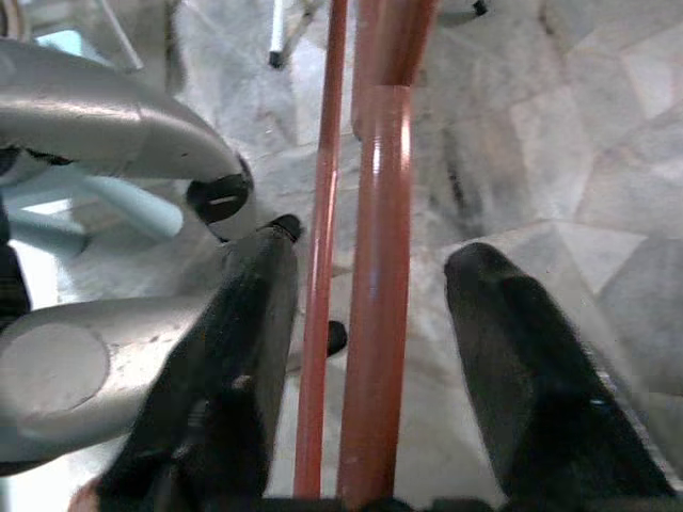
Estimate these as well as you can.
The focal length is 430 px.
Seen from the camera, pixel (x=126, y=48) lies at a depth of 1047 mm.
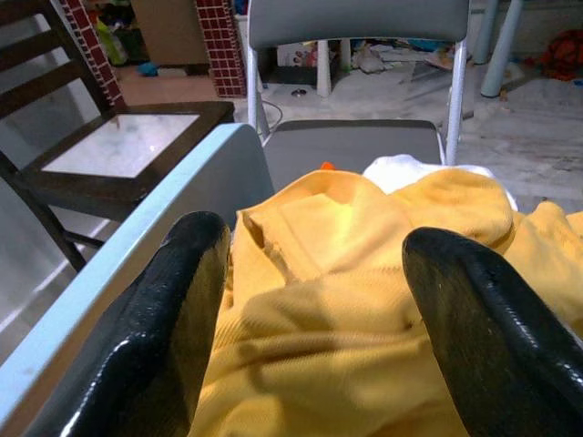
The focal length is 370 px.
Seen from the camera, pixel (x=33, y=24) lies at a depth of 925 mm.
